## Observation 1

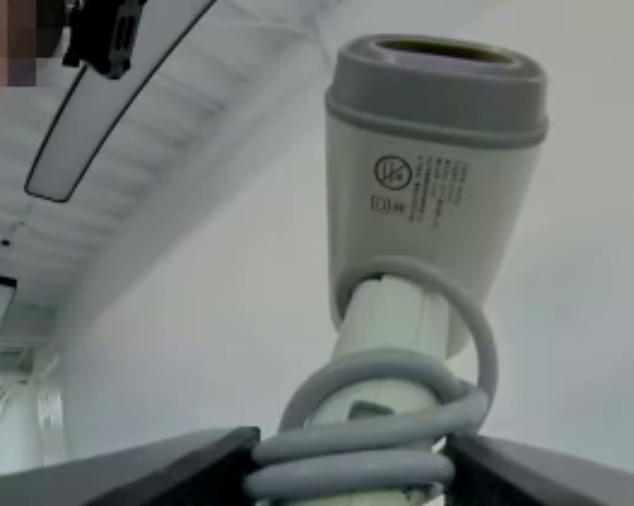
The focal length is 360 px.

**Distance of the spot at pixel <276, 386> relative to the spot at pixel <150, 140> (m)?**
1.37 metres

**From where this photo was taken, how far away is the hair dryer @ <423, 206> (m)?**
0.09 metres

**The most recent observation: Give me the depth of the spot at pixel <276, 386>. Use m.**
1.10 metres

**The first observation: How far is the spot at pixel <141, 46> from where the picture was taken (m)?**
0.95 metres

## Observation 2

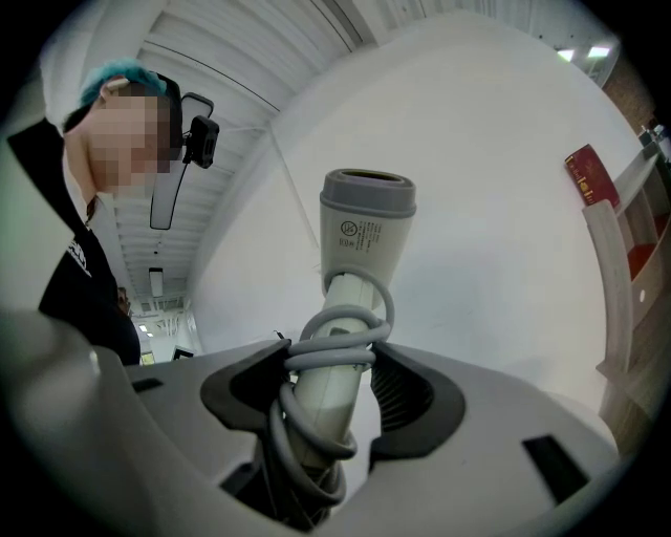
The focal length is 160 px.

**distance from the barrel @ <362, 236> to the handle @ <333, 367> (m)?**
0.08 metres

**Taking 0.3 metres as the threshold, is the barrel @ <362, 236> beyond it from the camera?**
no

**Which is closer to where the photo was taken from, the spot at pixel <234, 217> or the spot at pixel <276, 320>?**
the spot at pixel <276, 320>

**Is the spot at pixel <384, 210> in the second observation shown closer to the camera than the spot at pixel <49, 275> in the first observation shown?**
yes

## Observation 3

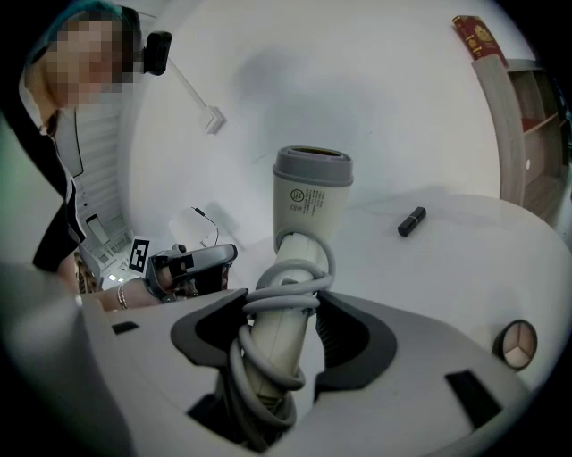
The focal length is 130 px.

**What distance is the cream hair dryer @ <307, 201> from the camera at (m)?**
0.11 metres

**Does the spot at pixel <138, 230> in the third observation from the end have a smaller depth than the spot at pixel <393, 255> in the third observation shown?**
no

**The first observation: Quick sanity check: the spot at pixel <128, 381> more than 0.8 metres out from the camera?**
yes

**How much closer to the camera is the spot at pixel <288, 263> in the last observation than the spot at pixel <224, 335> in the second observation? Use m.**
1.31 metres

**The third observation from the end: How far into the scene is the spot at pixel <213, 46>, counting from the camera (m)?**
1.38 metres

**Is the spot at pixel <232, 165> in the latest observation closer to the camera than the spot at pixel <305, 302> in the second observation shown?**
yes

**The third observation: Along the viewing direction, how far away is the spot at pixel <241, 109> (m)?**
0.40 metres

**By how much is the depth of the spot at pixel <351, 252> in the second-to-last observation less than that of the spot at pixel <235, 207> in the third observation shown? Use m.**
0.54 metres

